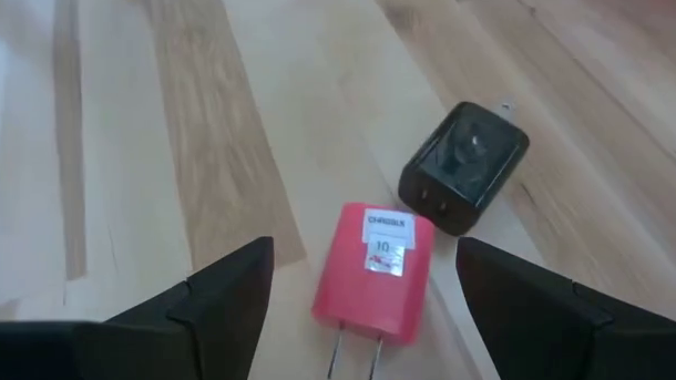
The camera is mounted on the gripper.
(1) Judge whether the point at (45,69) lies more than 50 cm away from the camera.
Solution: no
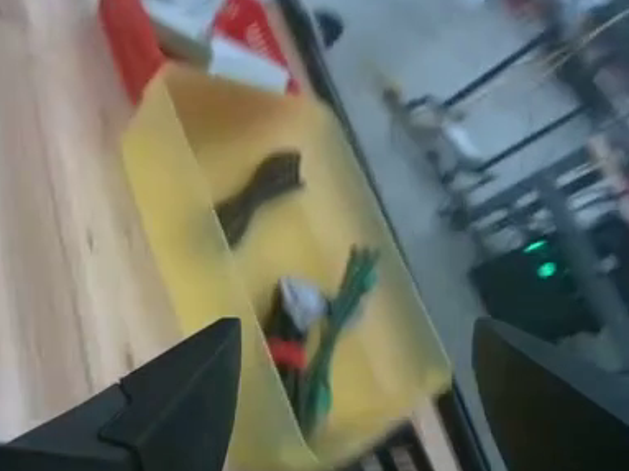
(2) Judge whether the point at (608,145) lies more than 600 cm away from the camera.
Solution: no
